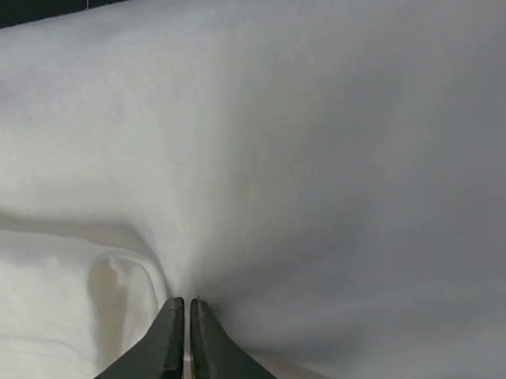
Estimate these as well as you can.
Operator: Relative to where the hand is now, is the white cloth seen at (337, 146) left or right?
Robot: right
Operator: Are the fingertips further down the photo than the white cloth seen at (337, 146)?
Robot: yes
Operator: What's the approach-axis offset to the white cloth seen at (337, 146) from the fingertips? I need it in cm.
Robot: 0.5cm
